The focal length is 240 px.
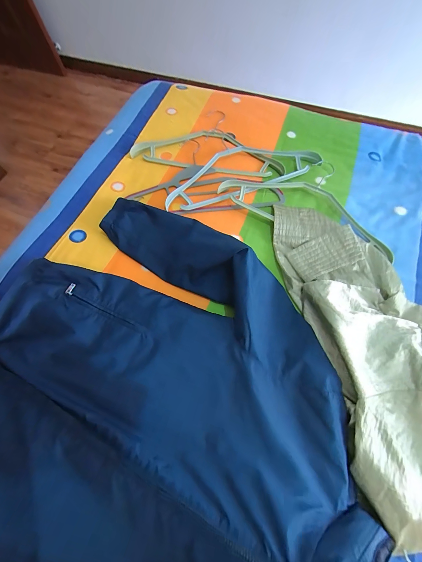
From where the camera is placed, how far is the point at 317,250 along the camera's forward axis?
1.665ft

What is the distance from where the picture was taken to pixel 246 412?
0.357m

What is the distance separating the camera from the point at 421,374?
14.45 inches

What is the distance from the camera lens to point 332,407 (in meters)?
0.353

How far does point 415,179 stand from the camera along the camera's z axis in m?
0.611

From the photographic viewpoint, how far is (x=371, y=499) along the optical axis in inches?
12.94

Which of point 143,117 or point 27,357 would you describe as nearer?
point 27,357

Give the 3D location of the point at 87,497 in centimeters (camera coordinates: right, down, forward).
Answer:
(-16.8, 29.4, 32.7)

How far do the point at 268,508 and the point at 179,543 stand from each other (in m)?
0.115

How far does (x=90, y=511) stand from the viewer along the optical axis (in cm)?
32.0

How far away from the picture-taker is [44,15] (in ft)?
4.901

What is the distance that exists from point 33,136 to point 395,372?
6.239ft

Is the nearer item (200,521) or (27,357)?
(200,521)

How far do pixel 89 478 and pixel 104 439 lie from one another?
50 mm

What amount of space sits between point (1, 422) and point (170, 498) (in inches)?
11.35

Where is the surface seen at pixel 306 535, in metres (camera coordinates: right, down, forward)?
(0.112, 0.298, 0.282)

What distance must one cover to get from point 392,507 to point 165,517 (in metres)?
0.297

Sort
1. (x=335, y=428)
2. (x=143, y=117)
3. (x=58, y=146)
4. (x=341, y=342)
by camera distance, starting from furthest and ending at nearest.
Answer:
1. (x=58, y=146)
2. (x=143, y=117)
3. (x=341, y=342)
4. (x=335, y=428)

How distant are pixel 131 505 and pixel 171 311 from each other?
10.59 inches

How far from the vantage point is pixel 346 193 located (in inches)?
22.81

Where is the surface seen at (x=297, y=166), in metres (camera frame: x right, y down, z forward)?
(0.225, -0.299, 0.630)

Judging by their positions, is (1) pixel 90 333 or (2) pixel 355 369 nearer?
(2) pixel 355 369

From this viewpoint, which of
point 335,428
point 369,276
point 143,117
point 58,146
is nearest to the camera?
point 335,428
